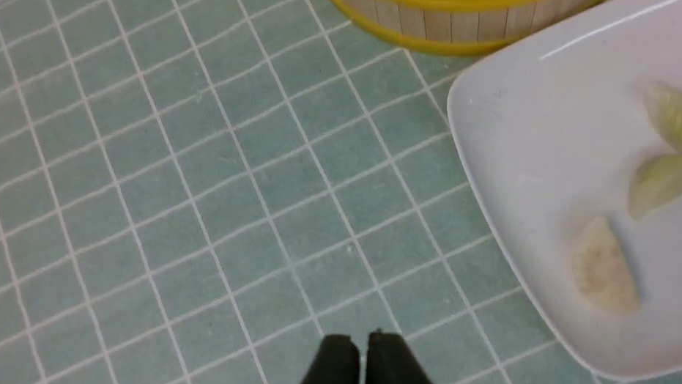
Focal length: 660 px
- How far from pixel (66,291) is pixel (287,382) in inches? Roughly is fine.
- Measured in 3D, the distance from pixel (287,382) to pixel (66,291) is 7 in.
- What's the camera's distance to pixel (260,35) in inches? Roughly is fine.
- Pixel (260,35) sits 20 in from the camera.
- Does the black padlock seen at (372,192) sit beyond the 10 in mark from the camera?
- I don't see the black padlock anywhere in the frame.
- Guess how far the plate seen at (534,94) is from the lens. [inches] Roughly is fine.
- From the viewpoint of this photo, the plate seen at (534,94) is 18 in away.
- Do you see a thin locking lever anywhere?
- no
